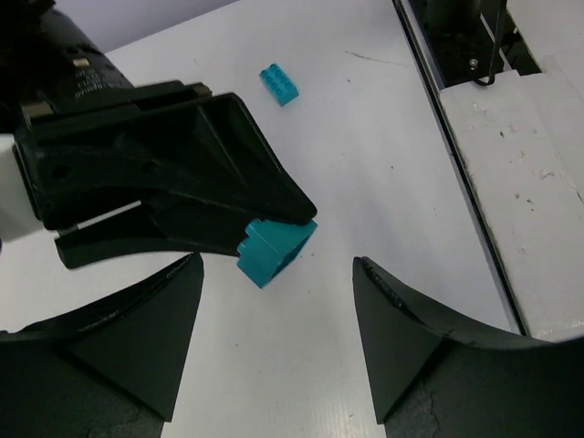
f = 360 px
Question: In the actual world, pixel (266, 34) is how far from pixel (393, 284)? [inches]
Answer: ~23.2 in

Question: Where along the depth axis is pixel (112, 39), counting from the camera? [inches]
Answer: ~28.4 in

Question: Pixel (209, 183) or pixel (266, 34): which one is farther away from the camera?
Answer: pixel (266, 34)

Question: Pixel (506, 178) and pixel (448, 25): which of them is farther from the lens?
Answer: pixel (448, 25)

Question: Can you tell how far pixel (393, 284) is from the camera? [inches]
Answer: ~4.4 in

Question: What's the camera's distance to pixel (540, 67)? [inches]
Answer: ~17.3 in

Question: Between pixel (209, 183) and pixel (506, 178), how far is it? [inches]
Answer: ~13.8 in

Question: Distance from pixel (540, 67) to pixel (112, 39)? [inches]
Answer: ~29.7 in

